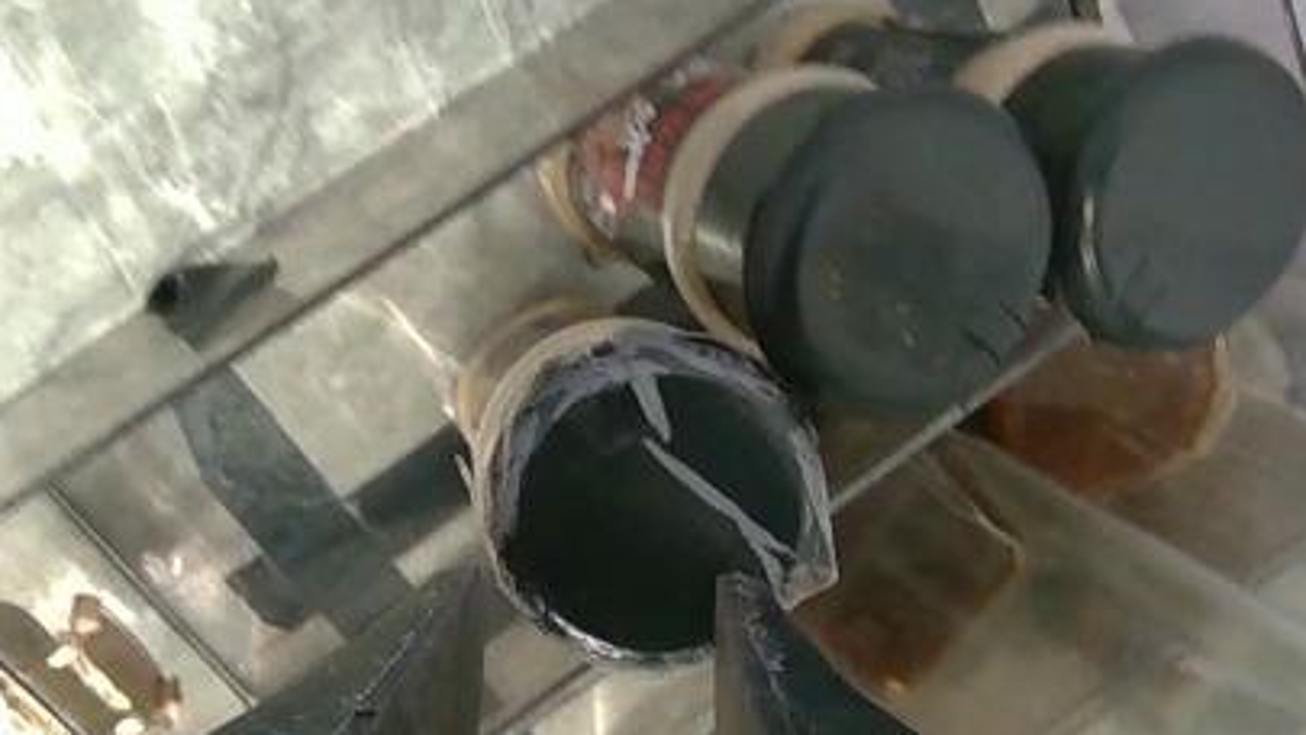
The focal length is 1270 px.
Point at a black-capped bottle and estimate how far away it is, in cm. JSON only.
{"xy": [630, 504], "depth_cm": 15.6}
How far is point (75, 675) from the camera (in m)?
0.195
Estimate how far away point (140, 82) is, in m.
0.213
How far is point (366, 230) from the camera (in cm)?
19.2
